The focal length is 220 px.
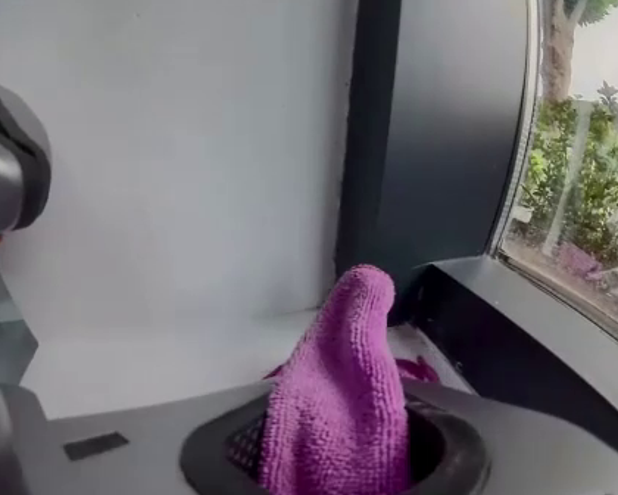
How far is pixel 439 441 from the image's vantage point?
0.04 meters

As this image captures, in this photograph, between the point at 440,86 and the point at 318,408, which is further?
the point at 440,86

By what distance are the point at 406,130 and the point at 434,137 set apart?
0.73 inches

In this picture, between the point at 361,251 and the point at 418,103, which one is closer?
the point at 418,103

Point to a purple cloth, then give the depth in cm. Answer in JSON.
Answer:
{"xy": [337, 423], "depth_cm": 5.5}

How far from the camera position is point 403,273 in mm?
125

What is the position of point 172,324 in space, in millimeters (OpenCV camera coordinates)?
(-100, 54, 147)

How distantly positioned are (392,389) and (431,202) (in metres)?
0.10

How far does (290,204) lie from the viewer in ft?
0.45

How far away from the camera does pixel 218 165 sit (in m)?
0.12

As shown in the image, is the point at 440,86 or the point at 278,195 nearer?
the point at 440,86

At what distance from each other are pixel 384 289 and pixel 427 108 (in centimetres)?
8.8

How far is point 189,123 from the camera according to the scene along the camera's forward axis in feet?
0.34

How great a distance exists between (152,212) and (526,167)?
25.9cm

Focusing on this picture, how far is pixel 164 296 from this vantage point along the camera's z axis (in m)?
0.14

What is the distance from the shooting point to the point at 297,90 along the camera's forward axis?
0.11m

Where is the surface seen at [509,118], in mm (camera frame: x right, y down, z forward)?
(127, -88, 100)

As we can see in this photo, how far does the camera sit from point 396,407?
0.05 m
